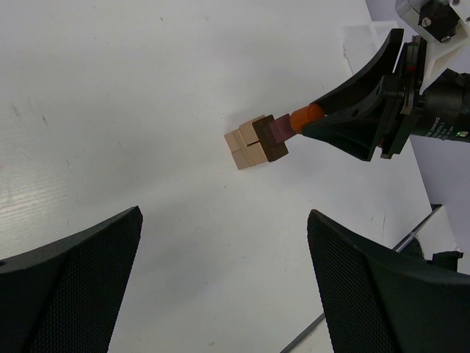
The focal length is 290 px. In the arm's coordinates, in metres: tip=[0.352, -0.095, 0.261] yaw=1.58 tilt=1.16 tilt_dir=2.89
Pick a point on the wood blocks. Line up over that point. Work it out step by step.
Wood blocks: pixel (253, 143)
Spot straight below the gripper: (126, 226)
Error right in the image ≈ 0.152 m
Error up in the image ≈ 0.120 m
Image right, in the arm's axes = (cos(yaw), sin(yaw)) = (cos(1.58), sin(1.58)) = (-0.009, 1.000)
Image up, in the arm's axes = (-sin(yaw), cos(yaw)) = (-1.000, -0.009)
Move = error right · image right + error up · image up = 0.152 · (-0.009, 1.000) + 0.120 · (-1.000, -0.009) = (-0.121, 0.151) m
New position = tip + move = (0.352, -0.095) + (-0.121, 0.151) = (0.231, 0.056) m
Length of the move = √((-0.121)² + 0.151²) = 0.193 m
Lined up before the move (within 0.02 m)? 0.193 ≥ 0.02, so no
